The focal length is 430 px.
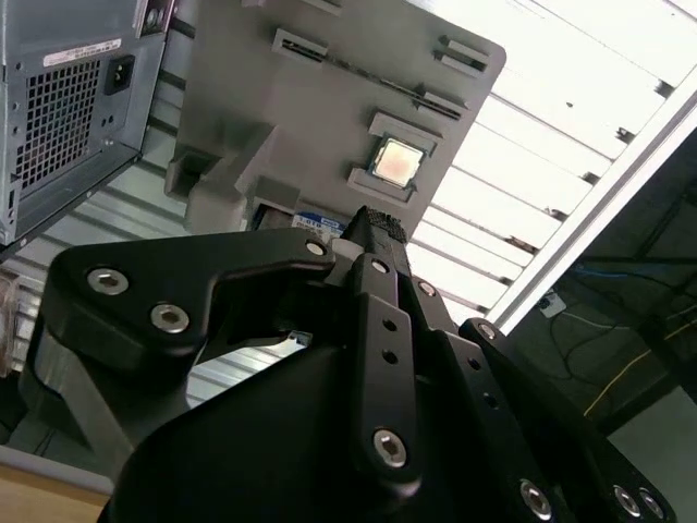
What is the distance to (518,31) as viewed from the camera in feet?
1.01

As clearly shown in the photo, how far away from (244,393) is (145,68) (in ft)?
1.07

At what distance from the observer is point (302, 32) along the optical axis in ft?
1.00

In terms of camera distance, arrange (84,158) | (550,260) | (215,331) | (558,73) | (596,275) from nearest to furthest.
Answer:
(215,331)
(84,158)
(558,73)
(550,260)
(596,275)

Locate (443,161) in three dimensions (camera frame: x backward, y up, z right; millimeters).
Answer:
(-354, 79, 79)

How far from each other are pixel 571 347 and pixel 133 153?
62.56 inches

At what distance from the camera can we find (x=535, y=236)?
396 millimetres

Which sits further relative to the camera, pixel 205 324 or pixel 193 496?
pixel 205 324

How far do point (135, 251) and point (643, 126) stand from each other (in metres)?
0.39

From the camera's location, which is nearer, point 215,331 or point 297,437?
point 297,437

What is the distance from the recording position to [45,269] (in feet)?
1.44

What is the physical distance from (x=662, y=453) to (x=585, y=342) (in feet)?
1.72

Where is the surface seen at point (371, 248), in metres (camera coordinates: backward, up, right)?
(-0.143, 0.003, 0.008)

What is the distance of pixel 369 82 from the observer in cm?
32.3

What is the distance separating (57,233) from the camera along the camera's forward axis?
416mm

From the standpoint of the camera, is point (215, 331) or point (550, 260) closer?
point (215, 331)

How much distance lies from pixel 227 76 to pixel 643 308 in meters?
1.55

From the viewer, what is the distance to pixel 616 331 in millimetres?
1489

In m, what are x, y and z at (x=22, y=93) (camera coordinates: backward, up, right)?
(-0.187, 0.072, -0.142)

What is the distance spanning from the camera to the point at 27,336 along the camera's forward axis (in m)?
0.49

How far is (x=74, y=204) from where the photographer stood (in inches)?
11.04

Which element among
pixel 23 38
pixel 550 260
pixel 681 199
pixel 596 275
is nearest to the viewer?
pixel 23 38

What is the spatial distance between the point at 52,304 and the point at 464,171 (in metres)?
0.34
